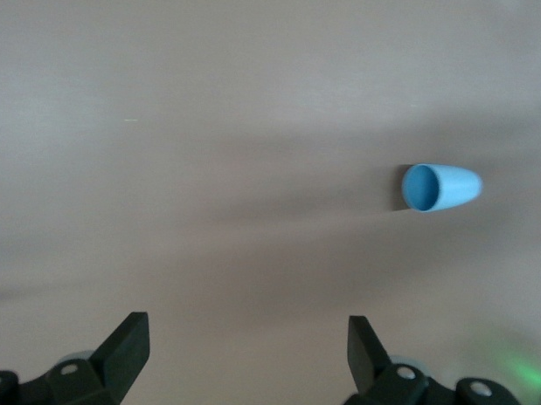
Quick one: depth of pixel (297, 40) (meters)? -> 0.477 meters.
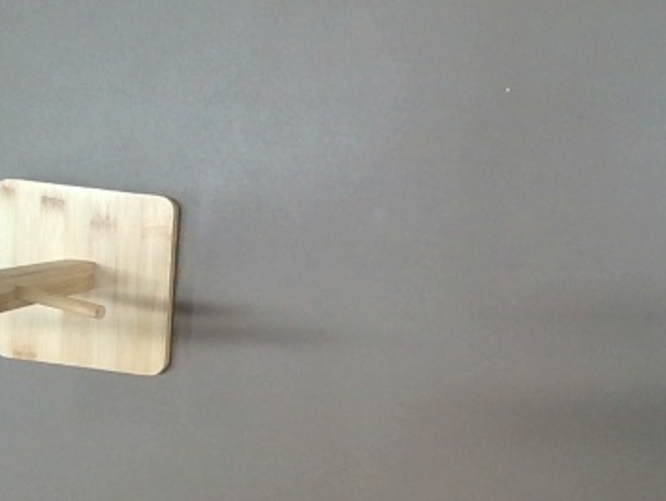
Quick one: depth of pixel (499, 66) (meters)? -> 0.618 meters.
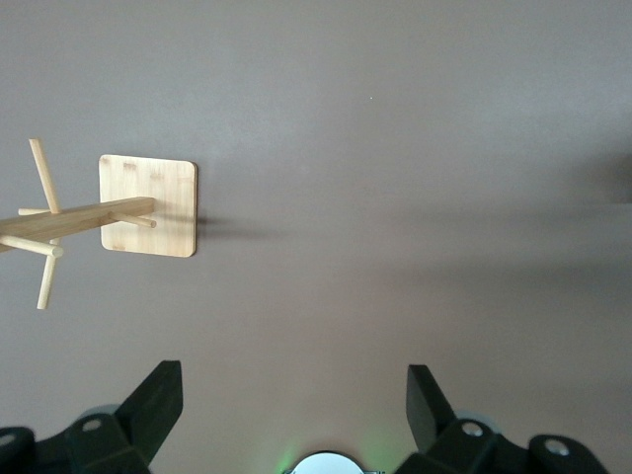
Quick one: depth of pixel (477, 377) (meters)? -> 0.670 meters.
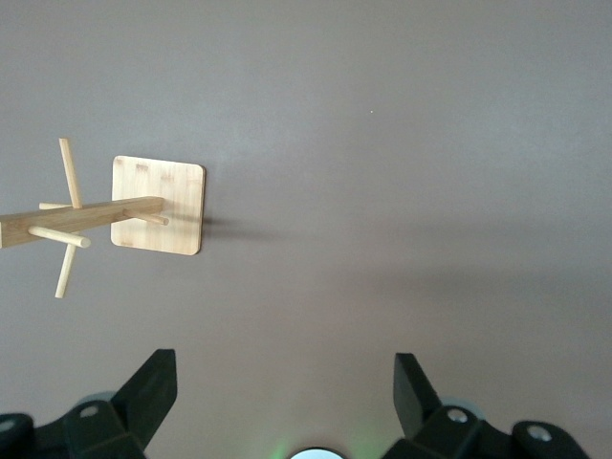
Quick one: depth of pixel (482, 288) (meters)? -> 0.649 meters.
